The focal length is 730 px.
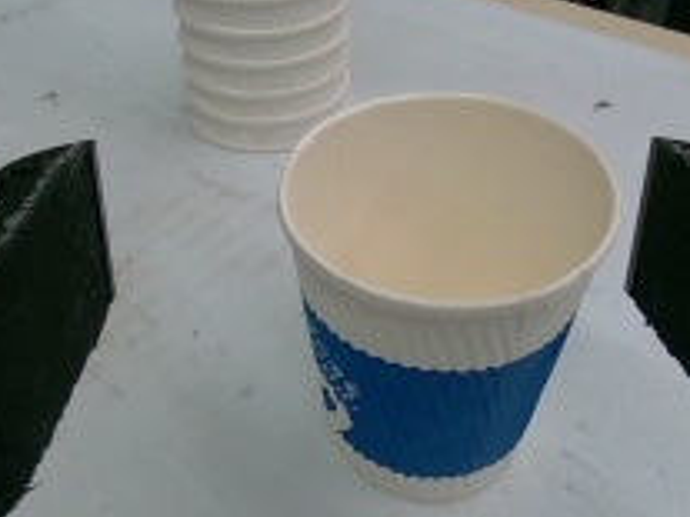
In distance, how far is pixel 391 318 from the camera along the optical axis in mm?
146

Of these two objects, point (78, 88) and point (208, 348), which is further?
point (78, 88)

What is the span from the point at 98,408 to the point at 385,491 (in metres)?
0.094

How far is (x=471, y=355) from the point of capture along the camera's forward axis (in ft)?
0.497

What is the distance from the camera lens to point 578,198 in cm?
17.7

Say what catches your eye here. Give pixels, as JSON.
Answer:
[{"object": "cup", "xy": [448, 298]}]

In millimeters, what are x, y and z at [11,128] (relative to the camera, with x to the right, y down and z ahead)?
(-166, -65, 351)

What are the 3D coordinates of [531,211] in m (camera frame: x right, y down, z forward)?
(0.049, -0.012, 0.192)

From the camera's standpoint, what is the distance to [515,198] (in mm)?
194

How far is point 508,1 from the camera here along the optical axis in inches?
18.31

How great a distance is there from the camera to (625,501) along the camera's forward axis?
0.687 ft

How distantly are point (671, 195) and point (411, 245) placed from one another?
0.112m

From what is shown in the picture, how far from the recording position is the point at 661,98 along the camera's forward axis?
37.2 cm

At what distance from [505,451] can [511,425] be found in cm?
1.6

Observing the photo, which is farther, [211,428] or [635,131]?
[635,131]

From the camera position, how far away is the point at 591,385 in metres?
0.239

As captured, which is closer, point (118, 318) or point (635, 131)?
point (118, 318)

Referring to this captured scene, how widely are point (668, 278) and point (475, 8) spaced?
38.4 centimetres
